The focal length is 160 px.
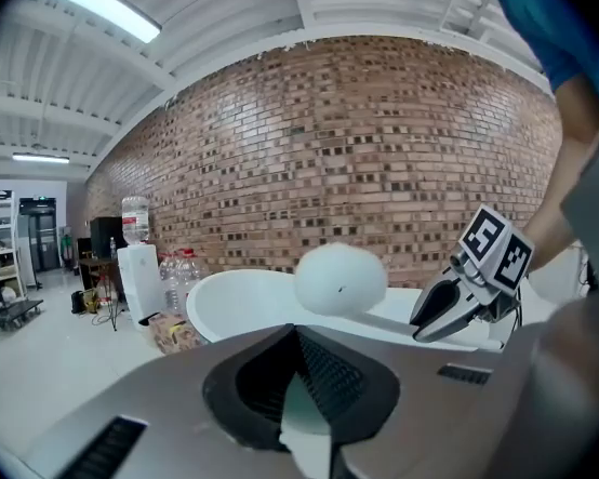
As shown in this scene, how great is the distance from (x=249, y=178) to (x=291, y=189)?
0.314 m

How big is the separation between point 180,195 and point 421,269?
6.294ft

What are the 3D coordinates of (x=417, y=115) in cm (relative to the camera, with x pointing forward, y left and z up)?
(78.3, -78.4, 80.9)

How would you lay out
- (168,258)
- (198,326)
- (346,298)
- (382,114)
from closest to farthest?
(346,298), (198,326), (382,114), (168,258)

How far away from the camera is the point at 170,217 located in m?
1.242

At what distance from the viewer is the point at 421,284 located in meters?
0.897

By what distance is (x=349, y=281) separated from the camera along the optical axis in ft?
0.498

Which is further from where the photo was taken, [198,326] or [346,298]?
[198,326]

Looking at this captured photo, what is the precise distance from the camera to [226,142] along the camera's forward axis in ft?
3.464

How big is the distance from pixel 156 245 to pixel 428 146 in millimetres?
2434

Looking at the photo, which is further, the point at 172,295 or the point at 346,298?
the point at 172,295

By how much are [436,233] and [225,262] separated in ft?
4.782

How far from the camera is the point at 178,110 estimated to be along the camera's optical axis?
1.121 metres

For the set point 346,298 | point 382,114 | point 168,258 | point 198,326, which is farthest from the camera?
point 168,258

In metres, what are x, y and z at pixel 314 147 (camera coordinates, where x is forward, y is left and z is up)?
(0.944, -0.096, 0.577)

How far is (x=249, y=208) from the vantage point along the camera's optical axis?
107.2 centimetres

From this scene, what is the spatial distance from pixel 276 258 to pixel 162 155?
5.083ft

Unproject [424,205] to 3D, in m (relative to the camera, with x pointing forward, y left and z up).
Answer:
(0.853, -0.759, 0.203)

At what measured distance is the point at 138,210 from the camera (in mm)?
1077

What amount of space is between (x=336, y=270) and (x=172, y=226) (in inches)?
63.94

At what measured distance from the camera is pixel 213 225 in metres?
1.145

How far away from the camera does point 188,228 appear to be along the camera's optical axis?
1.202 meters

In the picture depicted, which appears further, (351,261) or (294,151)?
(294,151)
